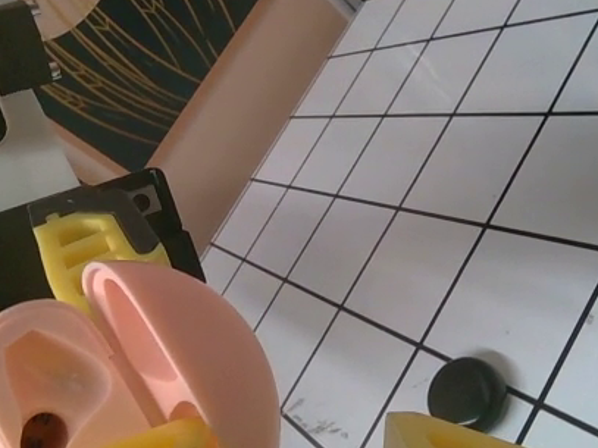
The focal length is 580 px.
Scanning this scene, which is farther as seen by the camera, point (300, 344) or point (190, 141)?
point (190, 141)

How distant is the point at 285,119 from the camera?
0.796 m

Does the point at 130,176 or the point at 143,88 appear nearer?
the point at 130,176

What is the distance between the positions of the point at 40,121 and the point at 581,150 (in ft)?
1.156

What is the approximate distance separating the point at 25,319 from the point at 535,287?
338 mm

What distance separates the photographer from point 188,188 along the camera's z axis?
79.9 centimetres

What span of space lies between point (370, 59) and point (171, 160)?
29.4 cm

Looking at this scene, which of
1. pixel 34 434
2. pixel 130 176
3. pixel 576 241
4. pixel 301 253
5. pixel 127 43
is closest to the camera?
pixel 34 434

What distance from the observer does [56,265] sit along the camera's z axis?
12.8 cm

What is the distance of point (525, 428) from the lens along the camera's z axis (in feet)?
1.058

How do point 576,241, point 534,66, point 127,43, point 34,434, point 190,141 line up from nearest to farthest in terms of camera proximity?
1. point 34,434
2. point 576,241
3. point 534,66
4. point 127,43
5. point 190,141

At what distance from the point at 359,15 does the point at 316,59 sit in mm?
95

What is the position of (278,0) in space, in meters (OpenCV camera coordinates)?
(-0.029, -0.317, 0.825)

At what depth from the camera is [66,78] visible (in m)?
0.708

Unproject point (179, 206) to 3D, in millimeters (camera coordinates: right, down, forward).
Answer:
(-164, -24, 798)

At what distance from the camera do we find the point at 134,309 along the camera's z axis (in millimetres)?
93

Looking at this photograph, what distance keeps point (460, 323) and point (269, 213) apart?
0.332m

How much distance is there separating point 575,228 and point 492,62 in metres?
0.214

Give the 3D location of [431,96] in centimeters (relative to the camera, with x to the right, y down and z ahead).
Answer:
(12.9, -12.4, 56.9)

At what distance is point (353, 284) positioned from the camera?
0.501 m

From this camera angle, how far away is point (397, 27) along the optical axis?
0.701 meters

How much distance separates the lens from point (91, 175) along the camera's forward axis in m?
0.738

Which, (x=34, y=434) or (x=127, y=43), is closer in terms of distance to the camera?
(x=34, y=434)
